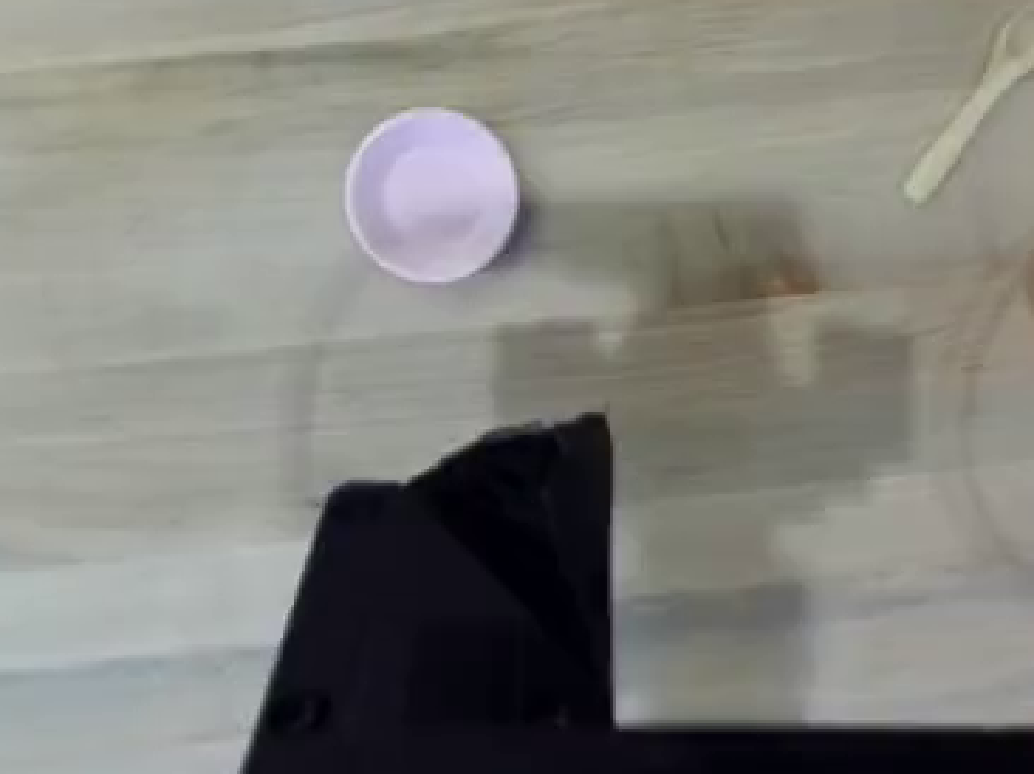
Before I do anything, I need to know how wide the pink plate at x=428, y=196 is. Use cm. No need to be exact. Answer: 8 centimetres
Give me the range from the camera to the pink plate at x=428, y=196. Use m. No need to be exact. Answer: 0.47 metres
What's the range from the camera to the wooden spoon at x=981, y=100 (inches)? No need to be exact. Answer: 19 inches
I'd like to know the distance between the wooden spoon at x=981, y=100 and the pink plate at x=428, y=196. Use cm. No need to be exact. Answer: 26 centimetres
